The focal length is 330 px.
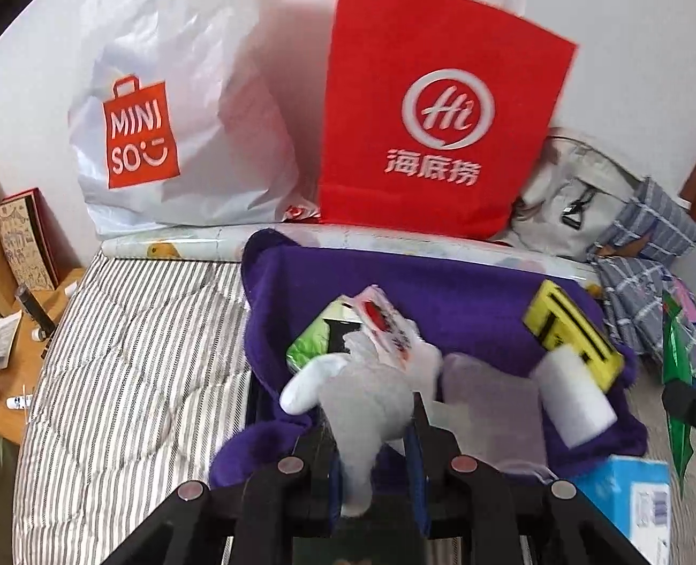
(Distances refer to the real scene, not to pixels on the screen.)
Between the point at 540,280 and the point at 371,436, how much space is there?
12.16 inches

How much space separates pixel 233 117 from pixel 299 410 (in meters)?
0.23

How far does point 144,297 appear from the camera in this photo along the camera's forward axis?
0.29 m

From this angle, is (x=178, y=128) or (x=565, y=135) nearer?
(x=178, y=128)

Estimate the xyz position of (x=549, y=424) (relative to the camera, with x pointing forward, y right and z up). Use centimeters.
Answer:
(23.1, 17.7, -12.2)

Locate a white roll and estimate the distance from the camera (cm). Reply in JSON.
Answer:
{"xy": [576, 397], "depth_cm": 20.5}

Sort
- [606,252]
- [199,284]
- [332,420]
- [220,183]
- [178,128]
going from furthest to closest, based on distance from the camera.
1. [606,252]
2. [199,284]
3. [220,183]
4. [178,128]
5. [332,420]

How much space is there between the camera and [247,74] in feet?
0.74

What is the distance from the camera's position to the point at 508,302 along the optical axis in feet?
1.03

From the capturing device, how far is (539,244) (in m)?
0.39

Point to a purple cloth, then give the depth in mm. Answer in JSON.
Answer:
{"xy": [434, 290], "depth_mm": 307}

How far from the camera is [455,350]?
0.28 meters

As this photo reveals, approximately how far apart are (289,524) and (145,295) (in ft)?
0.99

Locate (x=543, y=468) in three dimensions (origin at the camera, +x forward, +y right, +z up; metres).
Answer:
(0.173, 0.136, -0.128)

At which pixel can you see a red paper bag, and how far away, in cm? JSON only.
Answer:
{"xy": [434, 108], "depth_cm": 27.0}

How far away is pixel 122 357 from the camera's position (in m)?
0.24

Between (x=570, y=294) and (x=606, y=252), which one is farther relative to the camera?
(x=606, y=252)

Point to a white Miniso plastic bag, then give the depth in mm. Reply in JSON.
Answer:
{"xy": [166, 108], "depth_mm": 211}

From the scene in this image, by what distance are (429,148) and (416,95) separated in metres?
0.06

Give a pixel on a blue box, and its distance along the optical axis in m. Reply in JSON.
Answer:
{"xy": [632, 493], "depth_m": 0.134}

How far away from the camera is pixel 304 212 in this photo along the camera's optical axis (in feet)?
1.23

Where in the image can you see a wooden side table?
[30, 359]

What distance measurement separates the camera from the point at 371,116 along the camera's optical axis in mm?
283
